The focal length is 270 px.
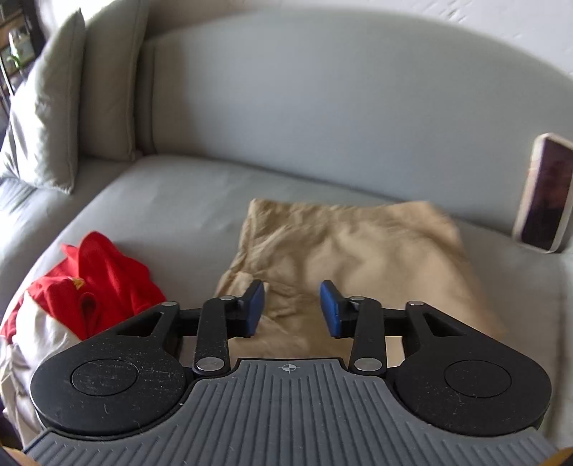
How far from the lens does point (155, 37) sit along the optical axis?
425 mm

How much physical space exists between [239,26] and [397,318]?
17.80 inches

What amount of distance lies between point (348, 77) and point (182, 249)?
319 millimetres

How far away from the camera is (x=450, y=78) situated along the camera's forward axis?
0.257 meters

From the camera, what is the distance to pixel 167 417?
0.040m

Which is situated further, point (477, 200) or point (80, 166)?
point (80, 166)

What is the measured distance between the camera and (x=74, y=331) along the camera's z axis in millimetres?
187

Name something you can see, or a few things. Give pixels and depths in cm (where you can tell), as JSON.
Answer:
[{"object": "beige garment", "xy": [358, 251]}, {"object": "sofa", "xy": [287, 118], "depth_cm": 37.6}, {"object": "red garment", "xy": [97, 283]}, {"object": "phone", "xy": [544, 194]}]

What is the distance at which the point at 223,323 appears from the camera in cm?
7.6

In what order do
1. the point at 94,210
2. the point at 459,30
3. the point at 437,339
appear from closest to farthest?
the point at 437,339, the point at 459,30, the point at 94,210

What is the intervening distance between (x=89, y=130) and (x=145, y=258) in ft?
1.479

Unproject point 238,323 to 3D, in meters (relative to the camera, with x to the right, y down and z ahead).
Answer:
(-0.019, 0.032, 0.086)

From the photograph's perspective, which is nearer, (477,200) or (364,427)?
(364,427)

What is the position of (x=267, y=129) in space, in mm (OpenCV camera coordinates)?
(-41, -157, 395)

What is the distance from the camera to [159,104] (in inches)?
18.82

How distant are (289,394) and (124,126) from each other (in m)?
0.643

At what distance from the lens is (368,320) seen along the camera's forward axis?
0.078 m

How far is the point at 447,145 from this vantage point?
30.0cm
